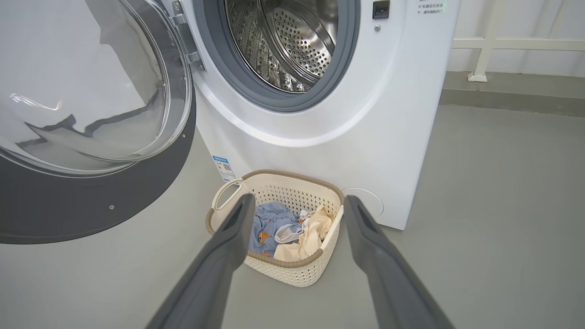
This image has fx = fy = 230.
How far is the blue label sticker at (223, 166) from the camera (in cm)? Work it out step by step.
Real size ≈ 9.0 cm
Opposite edges: (218, 156), (230, 180)
Size in pixels = √((230 − 218)² + (180 − 156)²) = 27 px
Depth = focal length × real size ÷ size in pixels = 230 × 9.0 ÷ 27 = 76.7 cm
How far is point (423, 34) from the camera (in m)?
0.28
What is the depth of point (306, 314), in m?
0.43
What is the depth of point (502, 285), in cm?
40.9
